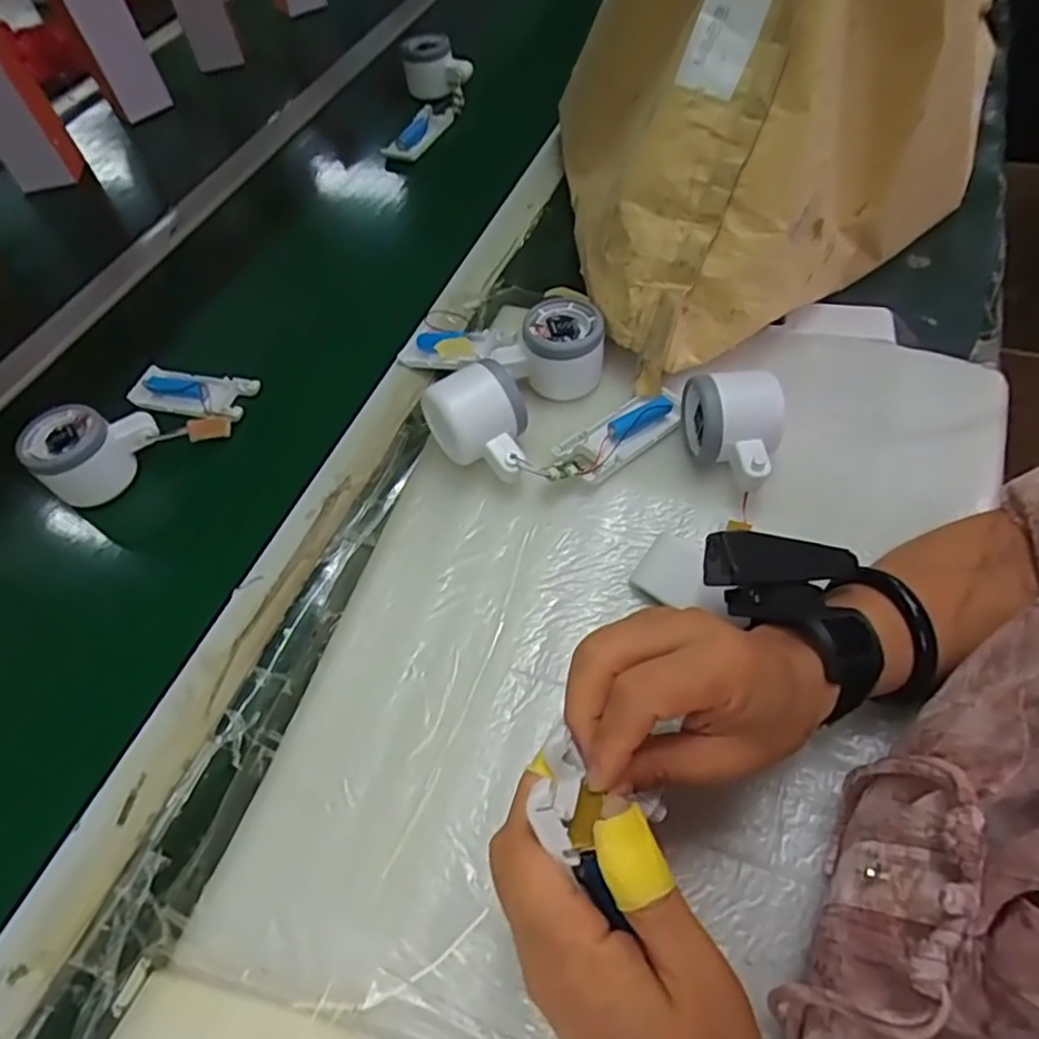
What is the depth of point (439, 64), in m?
0.748
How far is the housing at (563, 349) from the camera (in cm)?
49.5
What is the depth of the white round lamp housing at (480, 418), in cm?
44.8
